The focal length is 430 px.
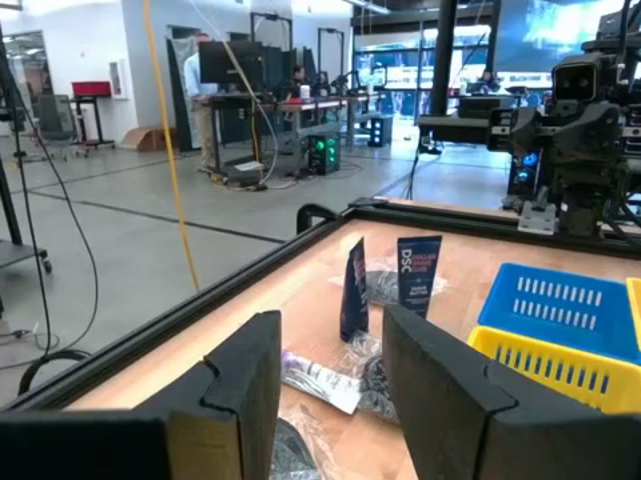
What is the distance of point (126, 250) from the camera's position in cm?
289.0

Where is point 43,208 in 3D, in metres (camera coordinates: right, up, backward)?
(-2.536, 0.287, -3.760)

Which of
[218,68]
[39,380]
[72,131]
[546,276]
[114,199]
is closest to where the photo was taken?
[546,276]

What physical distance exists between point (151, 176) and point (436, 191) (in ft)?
10.571

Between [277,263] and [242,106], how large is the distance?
4336 mm

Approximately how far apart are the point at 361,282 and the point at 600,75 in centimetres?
36.4

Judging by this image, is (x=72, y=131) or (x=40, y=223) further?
(x=72, y=131)

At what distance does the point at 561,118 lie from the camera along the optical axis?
1.745 ft

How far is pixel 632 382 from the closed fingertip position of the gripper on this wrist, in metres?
0.298

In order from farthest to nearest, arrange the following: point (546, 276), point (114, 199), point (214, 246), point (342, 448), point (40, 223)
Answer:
1. point (114, 199)
2. point (40, 223)
3. point (214, 246)
4. point (546, 276)
5. point (342, 448)

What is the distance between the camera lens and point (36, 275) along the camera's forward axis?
2491mm

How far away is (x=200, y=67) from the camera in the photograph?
437.3cm

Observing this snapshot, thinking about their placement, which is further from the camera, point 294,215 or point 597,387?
point 294,215

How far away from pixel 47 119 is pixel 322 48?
3.831 m

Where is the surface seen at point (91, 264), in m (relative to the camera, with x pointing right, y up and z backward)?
(-1.458, -0.157, -2.639)

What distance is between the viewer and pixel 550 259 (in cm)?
64.6

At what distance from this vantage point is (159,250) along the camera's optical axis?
2898mm

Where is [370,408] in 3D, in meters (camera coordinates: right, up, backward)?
(0.038, -0.130, -0.334)

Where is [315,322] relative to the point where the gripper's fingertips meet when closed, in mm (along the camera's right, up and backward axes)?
(-8, -69, -360)

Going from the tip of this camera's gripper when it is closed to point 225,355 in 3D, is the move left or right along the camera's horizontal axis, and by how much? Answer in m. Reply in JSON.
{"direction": "left", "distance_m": 0.019}

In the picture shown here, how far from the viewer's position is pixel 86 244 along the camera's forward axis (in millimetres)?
2795

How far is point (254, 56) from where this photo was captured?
14.245ft

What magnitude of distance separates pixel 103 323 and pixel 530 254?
1.929 m

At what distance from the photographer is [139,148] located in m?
6.336

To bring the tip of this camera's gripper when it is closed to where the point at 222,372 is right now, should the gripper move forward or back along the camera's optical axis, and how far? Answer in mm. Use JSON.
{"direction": "back", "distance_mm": 41}

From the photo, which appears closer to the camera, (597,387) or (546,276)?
(597,387)

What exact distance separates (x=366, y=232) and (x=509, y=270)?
0.974 ft
